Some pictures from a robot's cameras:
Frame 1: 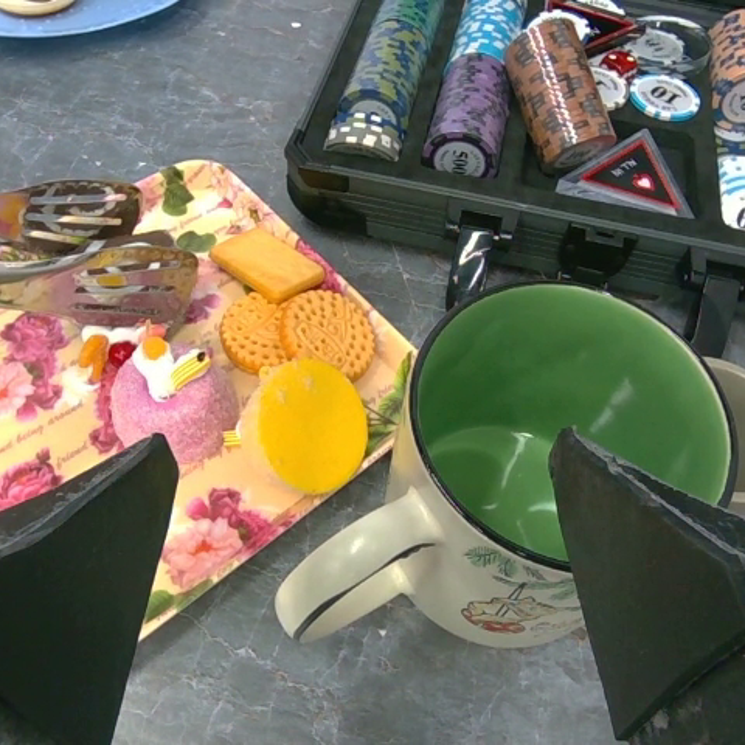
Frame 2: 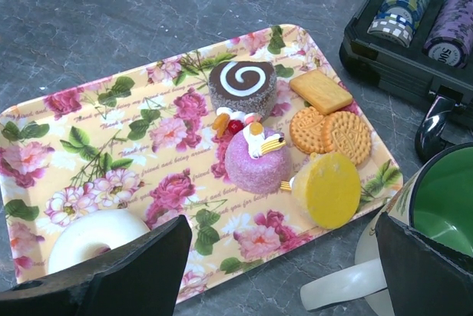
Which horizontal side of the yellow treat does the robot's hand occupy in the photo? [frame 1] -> Right.
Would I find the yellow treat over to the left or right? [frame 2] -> Right.
